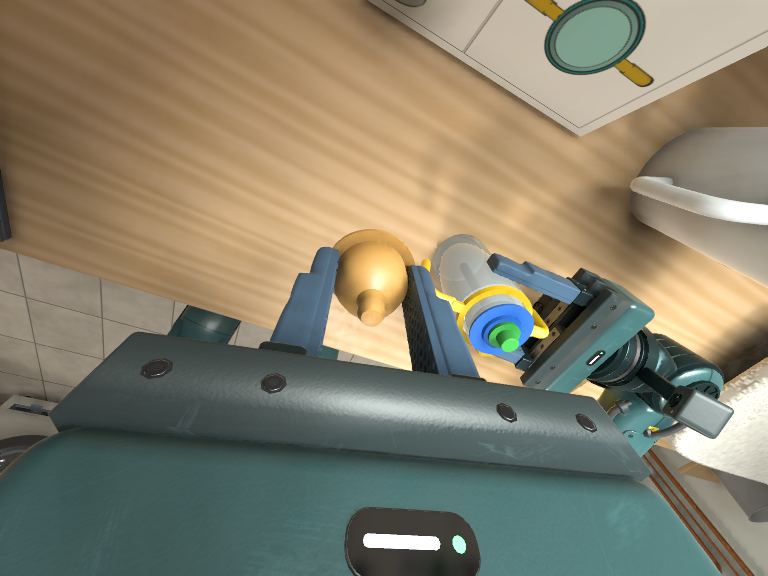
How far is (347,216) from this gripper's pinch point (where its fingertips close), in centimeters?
16.1

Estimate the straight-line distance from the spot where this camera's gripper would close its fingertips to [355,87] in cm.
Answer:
18.1

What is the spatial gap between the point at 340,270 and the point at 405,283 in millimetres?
32

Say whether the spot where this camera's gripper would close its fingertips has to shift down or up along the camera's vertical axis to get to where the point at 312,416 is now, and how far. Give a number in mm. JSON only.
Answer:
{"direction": "down", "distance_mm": 31}

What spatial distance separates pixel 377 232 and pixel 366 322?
47 millimetres

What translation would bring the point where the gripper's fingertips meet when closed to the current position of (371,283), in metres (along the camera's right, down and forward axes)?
(0.001, 0.006, -0.023)

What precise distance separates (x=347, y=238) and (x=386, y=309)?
4.0 cm

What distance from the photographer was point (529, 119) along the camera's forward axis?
0.841 feet

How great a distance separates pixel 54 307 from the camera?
1365mm

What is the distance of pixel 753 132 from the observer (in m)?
0.22

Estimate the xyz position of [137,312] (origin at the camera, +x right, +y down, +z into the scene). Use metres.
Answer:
(-1.190, 0.118, 1.399)

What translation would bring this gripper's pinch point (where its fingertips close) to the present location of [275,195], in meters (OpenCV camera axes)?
(-0.099, -0.082, 0.130)

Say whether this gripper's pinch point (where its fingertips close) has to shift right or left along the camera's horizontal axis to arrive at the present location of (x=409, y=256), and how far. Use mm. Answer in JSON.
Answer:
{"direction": "right", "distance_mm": 20}

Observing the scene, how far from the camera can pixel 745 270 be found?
212mm

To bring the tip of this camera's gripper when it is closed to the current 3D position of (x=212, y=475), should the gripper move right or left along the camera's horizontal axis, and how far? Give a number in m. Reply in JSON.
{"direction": "left", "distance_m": 0.018}

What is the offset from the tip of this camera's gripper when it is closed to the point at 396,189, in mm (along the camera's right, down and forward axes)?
(19, -89, 131)

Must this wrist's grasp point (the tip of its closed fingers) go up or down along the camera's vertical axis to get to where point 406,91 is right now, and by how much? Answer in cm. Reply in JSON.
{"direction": "up", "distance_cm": 15.6}

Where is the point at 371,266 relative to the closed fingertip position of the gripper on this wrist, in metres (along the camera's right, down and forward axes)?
(0.001, -0.002, -0.023)

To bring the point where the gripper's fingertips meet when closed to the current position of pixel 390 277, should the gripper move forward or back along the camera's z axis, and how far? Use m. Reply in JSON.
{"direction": "back", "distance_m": 0.021}

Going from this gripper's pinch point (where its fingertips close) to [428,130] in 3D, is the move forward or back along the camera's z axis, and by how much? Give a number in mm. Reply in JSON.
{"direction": "forward", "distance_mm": 105}
